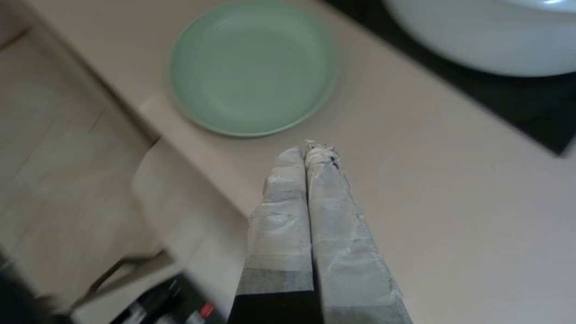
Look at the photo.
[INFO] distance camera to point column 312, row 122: 388mm
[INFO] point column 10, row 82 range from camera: 1559mm
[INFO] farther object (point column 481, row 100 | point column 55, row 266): Point column 55, row 266
